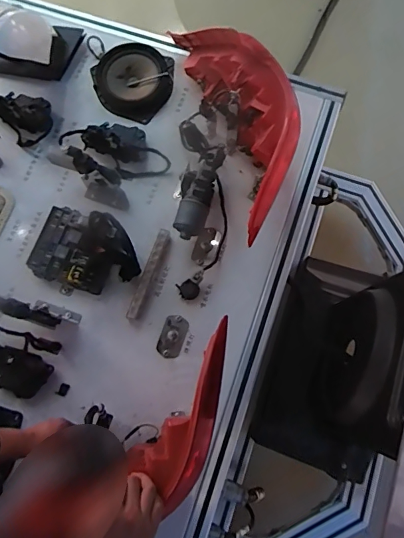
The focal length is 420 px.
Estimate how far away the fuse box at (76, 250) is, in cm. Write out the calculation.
Edges: (26, 262), (139, 262)
Real size ≈ 22.2 cm
Apparent size = 139 - 26 = 113 px
Depth = focal length × real size / apparent size = 420 × 22.2 / 113 = 82.5 cm
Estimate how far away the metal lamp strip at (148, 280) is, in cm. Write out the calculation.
Edges: (168, 230), (130, 321)
Real size ≈ 19.8 cm
Apparent size = √((168 - 130)² + (321 - 230)²) = 99 px
Depth = focal length × real size / apparent size = 420 × 19.8 / 99 = 84.0 cm
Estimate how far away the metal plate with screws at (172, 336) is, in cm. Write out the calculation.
Edges: (180, 316), (164, 358)
Real size ≈ 9.0 cm
Apparent size = √((180 - 164)² + (358 - 316)²) = 45 px
Depth = focal length × real size / apparent size = 420 × 9.0 / 45 = 84.0 cm
